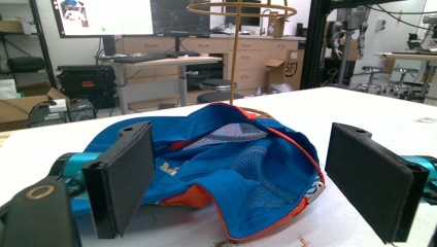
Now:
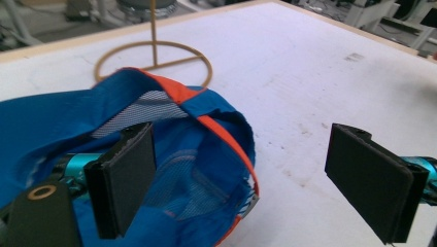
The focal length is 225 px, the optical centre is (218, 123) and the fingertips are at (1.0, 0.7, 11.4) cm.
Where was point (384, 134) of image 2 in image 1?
out of view
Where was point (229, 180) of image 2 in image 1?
[295, 189]
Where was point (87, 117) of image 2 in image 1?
[181, 133]
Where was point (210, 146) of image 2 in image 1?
[276, 159]
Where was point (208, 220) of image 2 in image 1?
[275, 209]
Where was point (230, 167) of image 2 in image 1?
[296, 182]
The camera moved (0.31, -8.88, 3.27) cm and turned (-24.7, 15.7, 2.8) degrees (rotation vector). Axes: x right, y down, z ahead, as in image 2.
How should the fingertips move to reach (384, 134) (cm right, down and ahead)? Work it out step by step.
In image 1: out of view, so can't triangulate
Depth ≈ 27.9 cm
Right of the camera ≈ 20.9 cm
Down from the camera ≈ 1.4 cm
From the fingertips = (right, down, depth) - fingertips = (20.9, 1.4, 27.9) - (1.0, 0.7, 11.4) = (19.9, 0.7, 16.5) cm
Would closing now pinch that exact spot? no
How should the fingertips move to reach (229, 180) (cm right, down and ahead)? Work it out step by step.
In image 1: (295, 189)
Lens distortion: small
With the camera's turn undone = (295, 189) rotated by (24.7, -15.7, -2.8) degrees = (229, 87)
Shift in y = 87 - 180 = -93 px
Pixels from centre = 87 - 123 = -36 px
Depth = (focal length * move down - pixels from centre * move ahead) / shift = (225 * (-8.88) - (-36) * 3.27) / (-93) = (-1998 - (-117.72)) / (-93) = -1880.28 / (-93) = 20.2 cm
Right of the camera = (x - centre x) * depth / focal length = (229 - 218) * 20.2 / 225 = 1.0 cm
Down from the camera = (y - centre y) * depth / focal length = (180 - 123) * 20.2 / 225 = 5.1 cm
From the fingertips = (right, down, depth) - fingertips = (1.0, 5.1, 20.2) - (1.0, 0.7, 11.4) = (0.0, 4.4, 8.8) cm
Would closing now pinch that exact spot? no
